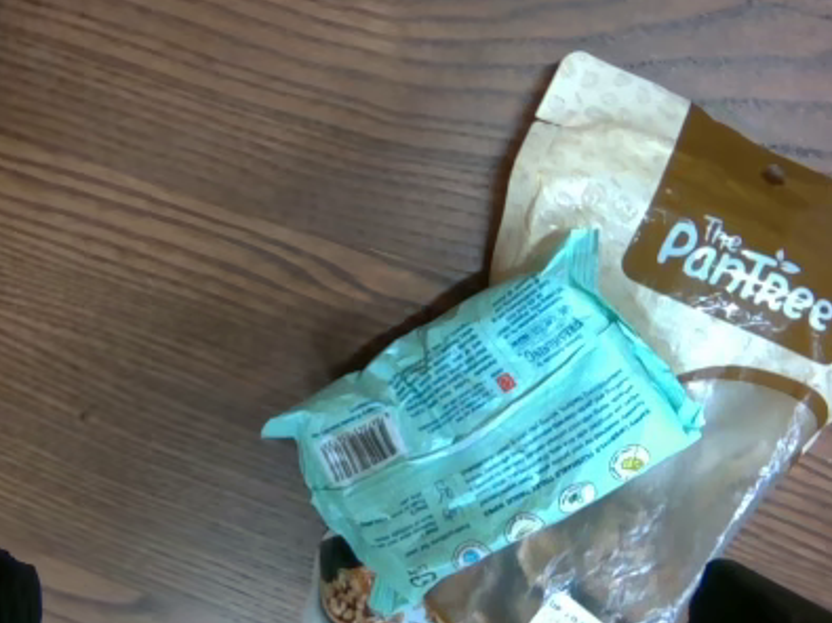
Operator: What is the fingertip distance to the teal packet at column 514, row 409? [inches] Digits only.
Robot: 5.1
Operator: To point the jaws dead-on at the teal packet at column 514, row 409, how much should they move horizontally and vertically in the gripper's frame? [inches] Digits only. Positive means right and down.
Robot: 2.0, 1.5
